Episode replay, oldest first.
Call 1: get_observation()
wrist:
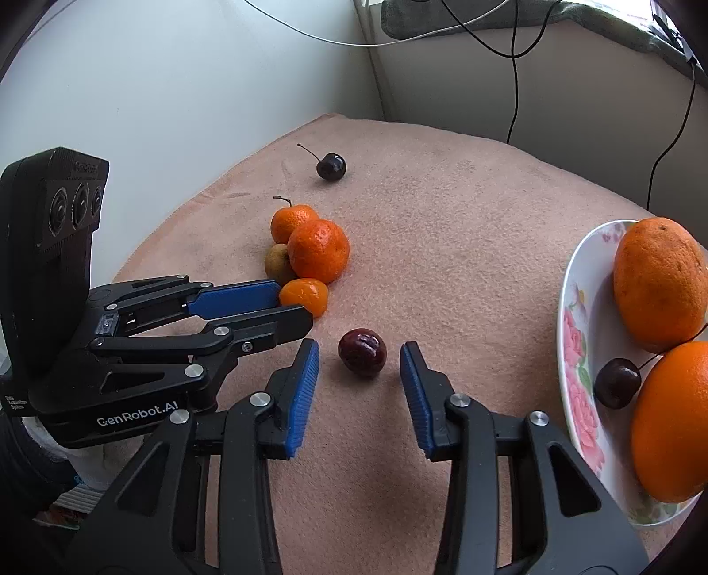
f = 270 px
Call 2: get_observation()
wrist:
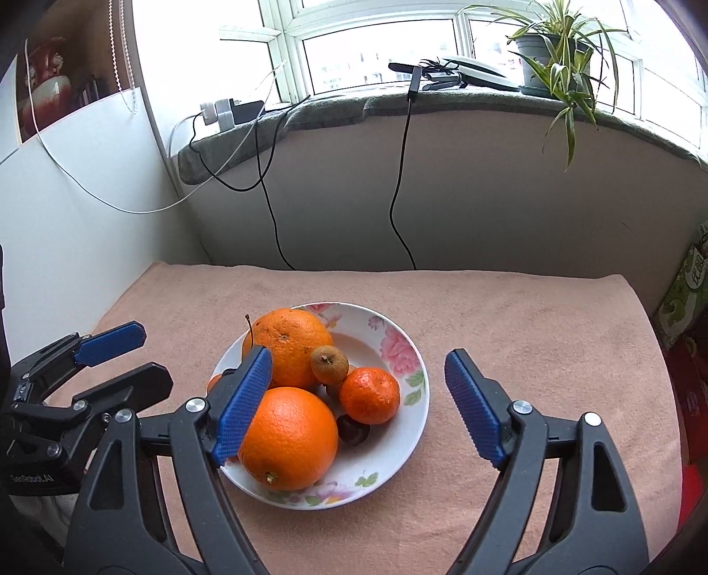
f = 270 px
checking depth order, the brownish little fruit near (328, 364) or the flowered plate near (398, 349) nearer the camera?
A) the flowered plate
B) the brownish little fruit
B) the brownish little fruit
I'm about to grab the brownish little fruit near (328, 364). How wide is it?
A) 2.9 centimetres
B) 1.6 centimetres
A) 2.9 centimetres
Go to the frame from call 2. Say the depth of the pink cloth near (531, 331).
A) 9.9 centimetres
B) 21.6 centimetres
B) 21.6 centimetres
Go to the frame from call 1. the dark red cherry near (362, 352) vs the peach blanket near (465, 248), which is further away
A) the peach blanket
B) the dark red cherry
A) the peach blanket
